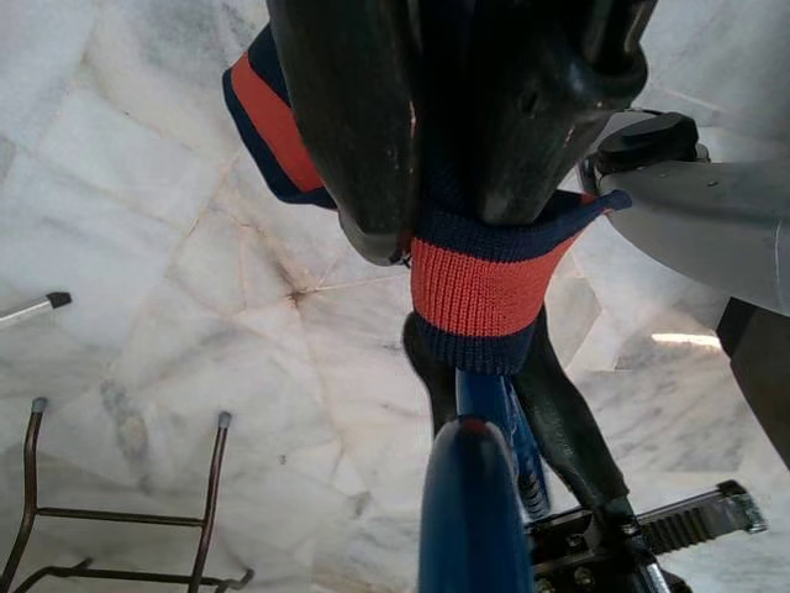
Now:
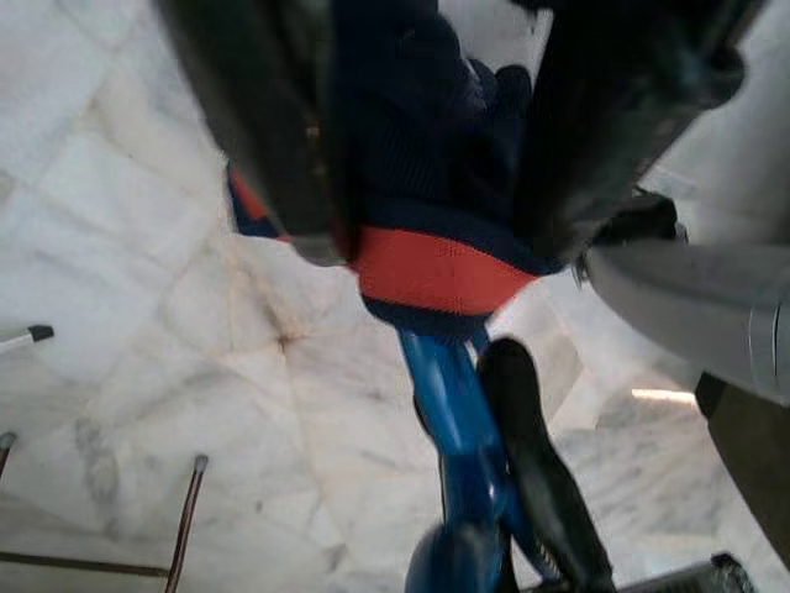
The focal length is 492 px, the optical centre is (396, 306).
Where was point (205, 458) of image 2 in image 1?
[228, 415]
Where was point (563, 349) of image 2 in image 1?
[580, 291]
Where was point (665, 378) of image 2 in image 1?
[686, 317]
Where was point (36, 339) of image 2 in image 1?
[55, 306]
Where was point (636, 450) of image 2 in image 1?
[656, 390]
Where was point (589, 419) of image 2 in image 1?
[608, 361]
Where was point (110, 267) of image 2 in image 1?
[119, 230]
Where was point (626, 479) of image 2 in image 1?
[646, 420]
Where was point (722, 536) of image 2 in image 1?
[744, 473]
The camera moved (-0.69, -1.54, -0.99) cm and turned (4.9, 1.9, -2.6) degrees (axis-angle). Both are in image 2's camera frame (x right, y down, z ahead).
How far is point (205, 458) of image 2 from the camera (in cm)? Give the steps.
Same point in image 1: (228, 415)
Lens distortion: small
Without the rotation = (228, 415) rotated by (-4.9, -1.9, 2.6) degrees = (200, 453)
Disparity in x = 200 - 205 = -5 px, too small to triangulate
Depth ~ 106.2 cm
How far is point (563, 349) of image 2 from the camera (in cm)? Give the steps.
Same point in image 1: (580, 291)
Lens distortion: small
Without the rotation = (580, 291) rotated by (-4.9, -1.9, 2.6) degrees = (561, 341)
Disparity in y = 341 - 349 = -8 px, too small to triangulate
Depth ~ 94.8 cm
